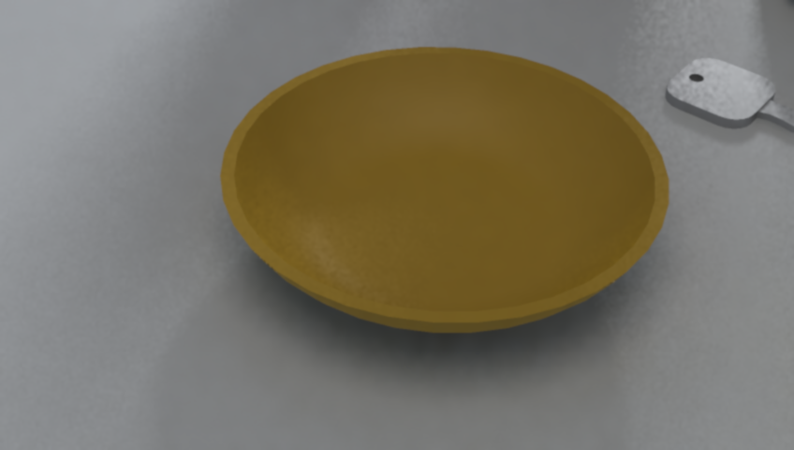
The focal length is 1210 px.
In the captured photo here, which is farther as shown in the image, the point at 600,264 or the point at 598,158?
the point at 598,158

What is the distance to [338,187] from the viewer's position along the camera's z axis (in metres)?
0.285

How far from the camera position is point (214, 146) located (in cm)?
30.4

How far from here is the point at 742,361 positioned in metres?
0.250

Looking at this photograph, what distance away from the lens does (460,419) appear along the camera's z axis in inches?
9.34

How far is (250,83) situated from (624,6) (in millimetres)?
117

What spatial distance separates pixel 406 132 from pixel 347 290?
58mm

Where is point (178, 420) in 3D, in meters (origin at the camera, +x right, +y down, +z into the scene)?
(-0.043, 0.038, 0.236)

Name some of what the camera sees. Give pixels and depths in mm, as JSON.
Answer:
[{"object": "bowl", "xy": [445, 187], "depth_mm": 286}]

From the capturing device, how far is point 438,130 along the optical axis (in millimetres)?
300

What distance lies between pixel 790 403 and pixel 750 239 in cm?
5.0

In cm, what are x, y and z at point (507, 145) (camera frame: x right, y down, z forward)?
(2.7, -1.9, 29.6)

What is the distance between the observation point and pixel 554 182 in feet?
0.941

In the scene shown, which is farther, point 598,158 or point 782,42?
point 782,42

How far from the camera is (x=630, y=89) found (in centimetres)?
32.7

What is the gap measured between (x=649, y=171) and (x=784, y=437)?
6.5 cm

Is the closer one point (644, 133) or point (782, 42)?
point (644, 133)

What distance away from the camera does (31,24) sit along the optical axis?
34.8 cm
